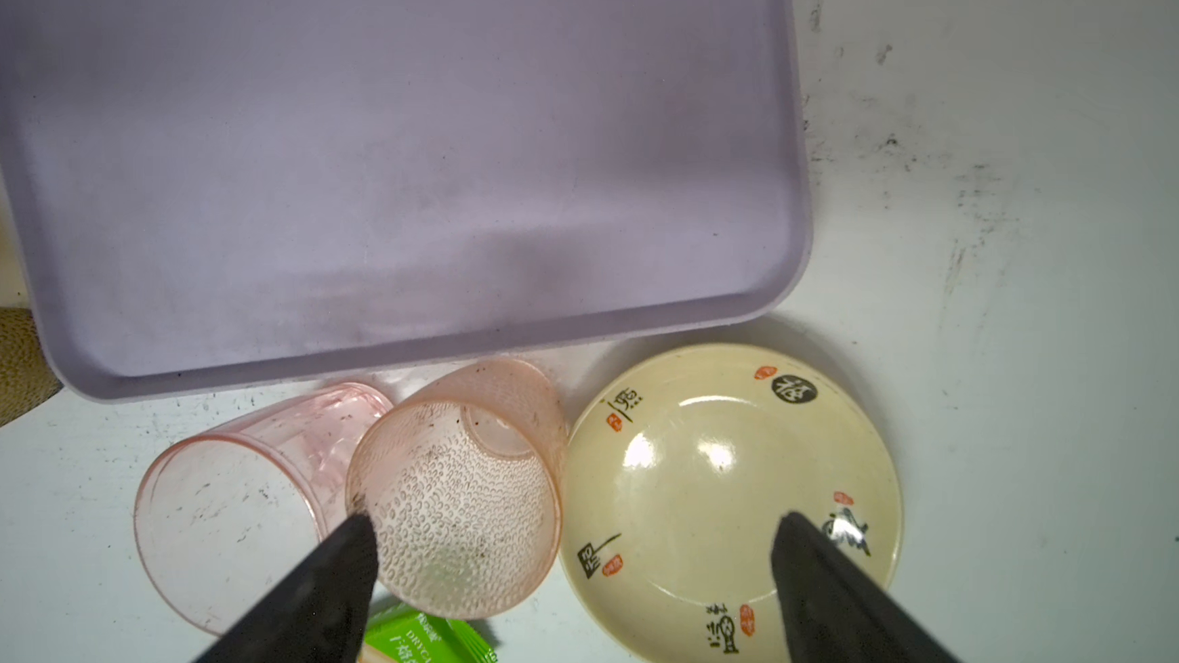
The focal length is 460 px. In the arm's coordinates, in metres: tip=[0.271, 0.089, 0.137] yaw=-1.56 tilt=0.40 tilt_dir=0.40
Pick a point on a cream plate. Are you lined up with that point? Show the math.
Cream plate: pixel (723, 510)
Spot straight below the gripper: (614, 362)
Error right in the picture: about 0.051 m
Error up in the picture: about -0.066 m
Picture right, in the arm's axes = (cos(yaw), sin(yaw)) = (cos(-1.56), sin(-1.56)) = (0.011, -1.000)
Picture up, in the arm's axes = (-sin(yaw), cos(yaw)) = (1.000, 0.011)
Move = error right * picture right + error up * picture up = 0.051 * (0.011, -1.000) + (-0.066) * (1.000, 0.011) = (-0.065, -0.052) m
Goal = tip + move = (0.271, 0.089) + (-0.065, -0.052) = (0.206, 0.037) m
Distance to move = sqrt((-0.065)^2 + (-0.052)^2) = 0.083 m
Lined up (within 0.02 m)? 0.083 >= 0.02, so no
